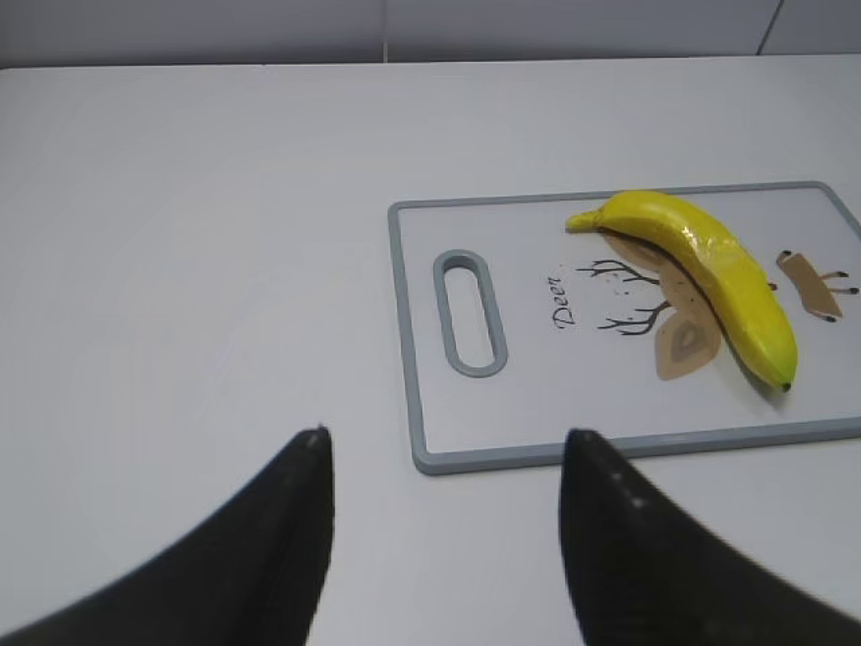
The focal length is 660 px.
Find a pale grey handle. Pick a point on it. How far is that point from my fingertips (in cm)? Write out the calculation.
Where the fingertips would meet: pixel (445, 483), depth ≈ 12.0 cm
Pale grey handle: pixel (462, 259), depth ≈ 48.4 cm
Ahead = object depth - fingertip depth = 48.4 - 12.0 = 36.4 cm
Right of the fingertips ≈ 1.9 cm
Down from the fingertips ≈ -6.6 cm
Total distance = √(ahead² + right² + down²) = √(36.4² + 1.9² + (-6.6)²) = 37.0 cm
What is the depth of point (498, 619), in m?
0.328
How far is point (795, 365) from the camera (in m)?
0.395
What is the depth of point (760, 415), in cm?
40.2
